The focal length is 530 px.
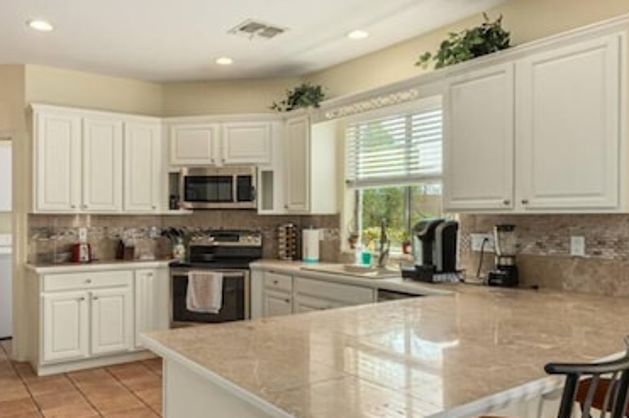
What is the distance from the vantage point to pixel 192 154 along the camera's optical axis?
4953 millimetres

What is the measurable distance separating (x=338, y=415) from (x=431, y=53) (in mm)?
3248

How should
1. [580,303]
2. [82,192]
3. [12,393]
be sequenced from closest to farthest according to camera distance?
[580,303]
[12,393]
[82,192]

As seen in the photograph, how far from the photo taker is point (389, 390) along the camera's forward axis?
1.32m

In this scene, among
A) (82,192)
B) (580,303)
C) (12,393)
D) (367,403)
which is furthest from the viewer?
(82,192)

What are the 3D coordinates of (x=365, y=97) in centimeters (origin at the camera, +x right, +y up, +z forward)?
(37, 85, 404)

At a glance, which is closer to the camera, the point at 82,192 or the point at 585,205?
the point at 585,205

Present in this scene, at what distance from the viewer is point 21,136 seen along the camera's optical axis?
4478 mm

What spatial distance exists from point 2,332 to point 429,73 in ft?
16.4

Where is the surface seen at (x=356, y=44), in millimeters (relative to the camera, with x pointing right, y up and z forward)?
(321, 1307, 4226)

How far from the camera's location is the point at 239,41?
13.4 feet

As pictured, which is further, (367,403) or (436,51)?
(436,51)

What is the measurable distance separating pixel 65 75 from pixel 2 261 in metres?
2.17

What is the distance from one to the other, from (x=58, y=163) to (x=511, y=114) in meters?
3.62

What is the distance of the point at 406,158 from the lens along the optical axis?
13.8ft

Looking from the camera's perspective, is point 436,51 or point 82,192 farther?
point 82,192

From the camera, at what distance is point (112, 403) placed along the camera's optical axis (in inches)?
142

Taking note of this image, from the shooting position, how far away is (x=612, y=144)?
8.82 ft

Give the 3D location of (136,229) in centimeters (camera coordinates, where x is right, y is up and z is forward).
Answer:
(-181, -21, 516)

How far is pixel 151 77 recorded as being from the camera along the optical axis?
5048mm

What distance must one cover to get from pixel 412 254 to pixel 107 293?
2.60 meters

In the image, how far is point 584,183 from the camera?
2.78 metres

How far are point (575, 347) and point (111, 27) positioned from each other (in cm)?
349
